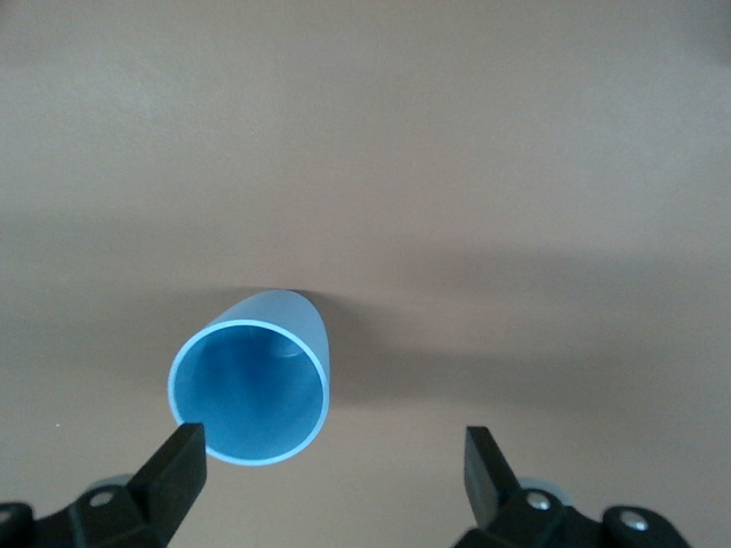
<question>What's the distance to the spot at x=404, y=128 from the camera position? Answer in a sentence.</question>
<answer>The spot at x=404, y=128 has a depth from the camera of 0.288 m.</answer>
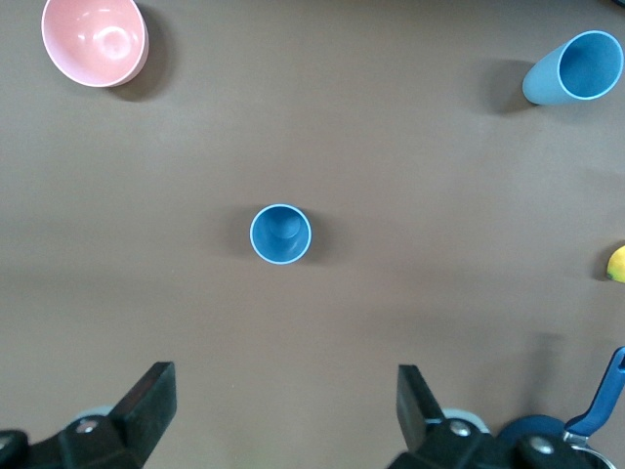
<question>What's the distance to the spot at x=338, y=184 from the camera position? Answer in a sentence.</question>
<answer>The spot at x=338, y=184 has a depth from the camera of 0.582 m.</answer>
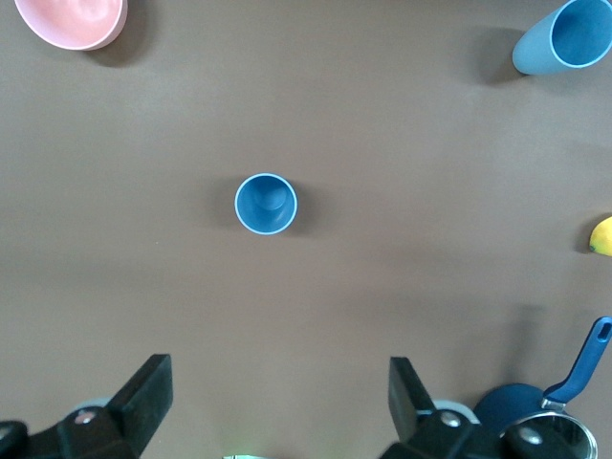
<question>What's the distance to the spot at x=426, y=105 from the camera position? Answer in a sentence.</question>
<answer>The spot at x=426, y=105 has a depth from the camera of 0.547 m.</answer>
